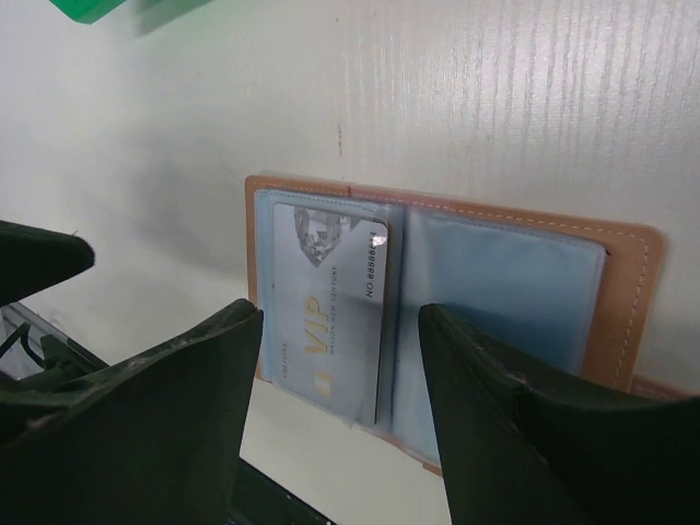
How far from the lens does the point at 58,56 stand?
0.30 meters

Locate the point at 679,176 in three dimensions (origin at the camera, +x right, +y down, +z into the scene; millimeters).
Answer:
(81, -21, 106)

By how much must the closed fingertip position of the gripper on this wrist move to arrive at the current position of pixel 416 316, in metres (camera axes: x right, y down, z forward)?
(0.026, 0.001, 0.003)

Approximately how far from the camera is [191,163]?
227 mm

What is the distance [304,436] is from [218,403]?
12.5 centimetres

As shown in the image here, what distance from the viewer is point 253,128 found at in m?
0.19

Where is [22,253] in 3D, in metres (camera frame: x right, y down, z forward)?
(-0.144, -0.003, 0.187)

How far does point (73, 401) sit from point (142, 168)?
229 mm

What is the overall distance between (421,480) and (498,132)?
13.9 centimetres

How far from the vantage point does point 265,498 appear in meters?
0.25

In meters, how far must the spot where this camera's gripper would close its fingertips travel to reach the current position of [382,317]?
0.02

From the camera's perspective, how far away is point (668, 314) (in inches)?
4.45

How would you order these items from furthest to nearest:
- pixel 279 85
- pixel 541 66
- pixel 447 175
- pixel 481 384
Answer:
pixel 279 85
pixel 447 175
pixel 541 66
pixel 481 384

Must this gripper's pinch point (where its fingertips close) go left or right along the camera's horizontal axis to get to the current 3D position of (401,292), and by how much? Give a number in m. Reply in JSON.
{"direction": "right", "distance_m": 0.021}

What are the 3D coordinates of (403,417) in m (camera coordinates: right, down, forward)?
(0.021, 0.061, 0.167)

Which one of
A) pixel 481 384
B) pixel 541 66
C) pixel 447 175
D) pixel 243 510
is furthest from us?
pixel 243 510

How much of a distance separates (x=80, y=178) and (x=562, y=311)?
341mm

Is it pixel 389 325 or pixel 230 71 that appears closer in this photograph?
pixel 389 325

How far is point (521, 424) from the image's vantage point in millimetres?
71

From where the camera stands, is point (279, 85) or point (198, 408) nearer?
point (198, 408)

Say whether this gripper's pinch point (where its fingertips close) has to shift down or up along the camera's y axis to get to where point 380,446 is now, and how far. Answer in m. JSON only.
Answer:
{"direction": "down", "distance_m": 0.062}

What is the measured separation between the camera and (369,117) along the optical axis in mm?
155

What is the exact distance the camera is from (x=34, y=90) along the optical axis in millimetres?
341

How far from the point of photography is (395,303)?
15.6 centimetres

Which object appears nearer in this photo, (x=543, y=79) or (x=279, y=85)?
(x=543, y=79)

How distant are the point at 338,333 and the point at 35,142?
355 mm
